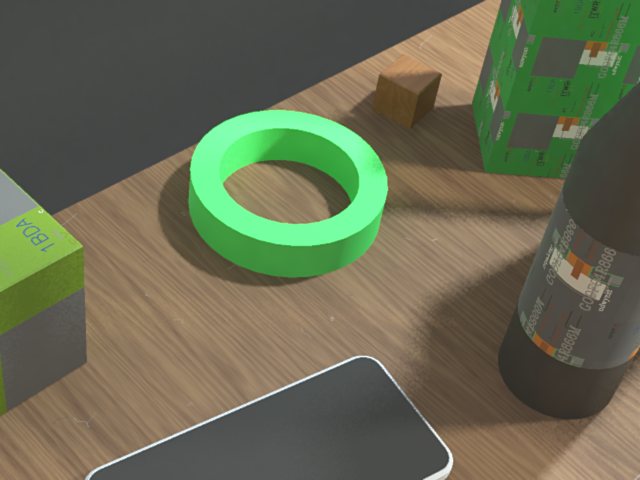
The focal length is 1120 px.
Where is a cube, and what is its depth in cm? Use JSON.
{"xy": [406, 91], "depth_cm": 66.3}
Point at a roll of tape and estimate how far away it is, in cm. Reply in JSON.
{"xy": [276, 239], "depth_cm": 56.7}
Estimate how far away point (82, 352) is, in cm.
51.9
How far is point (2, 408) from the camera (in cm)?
49.8
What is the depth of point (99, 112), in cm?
171.7
